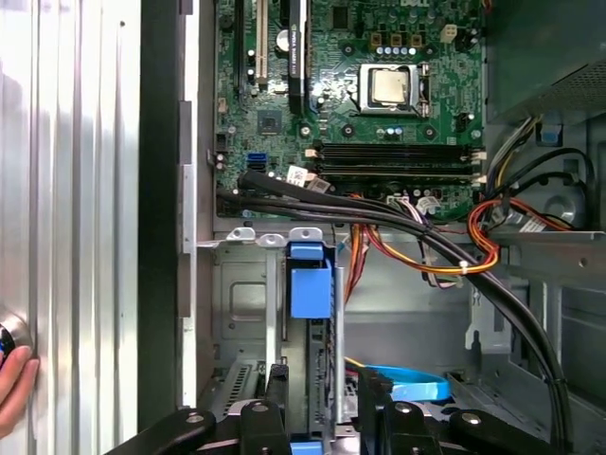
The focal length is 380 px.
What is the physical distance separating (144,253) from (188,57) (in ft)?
0.33

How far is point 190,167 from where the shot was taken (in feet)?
0.61

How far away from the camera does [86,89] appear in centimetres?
35.1

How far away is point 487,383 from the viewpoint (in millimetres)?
337

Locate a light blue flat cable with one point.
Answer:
(407, 384)

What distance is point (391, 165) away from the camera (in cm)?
33.5

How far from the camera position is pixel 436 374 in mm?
355

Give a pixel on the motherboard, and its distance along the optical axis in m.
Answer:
(379, 114), 0.341 m

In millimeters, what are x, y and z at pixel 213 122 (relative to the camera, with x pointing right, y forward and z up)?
(-81, 335, 98)

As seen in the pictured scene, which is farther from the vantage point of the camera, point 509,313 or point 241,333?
point 241,333

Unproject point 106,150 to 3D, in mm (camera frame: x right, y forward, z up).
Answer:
(-186, 352, 78)

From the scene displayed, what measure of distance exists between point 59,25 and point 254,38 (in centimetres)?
18.9

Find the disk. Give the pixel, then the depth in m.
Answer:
[311, 285], 0.197 m

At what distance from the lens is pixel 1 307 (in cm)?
34.5

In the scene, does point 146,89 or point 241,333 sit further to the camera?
point 241,333

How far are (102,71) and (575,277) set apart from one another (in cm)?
42.0

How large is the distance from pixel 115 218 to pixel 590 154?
1.489 feet

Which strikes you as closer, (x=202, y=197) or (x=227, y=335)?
(x=202, y=197)

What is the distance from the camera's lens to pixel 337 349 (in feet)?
0.68

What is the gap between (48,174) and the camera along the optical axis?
348 millimetres
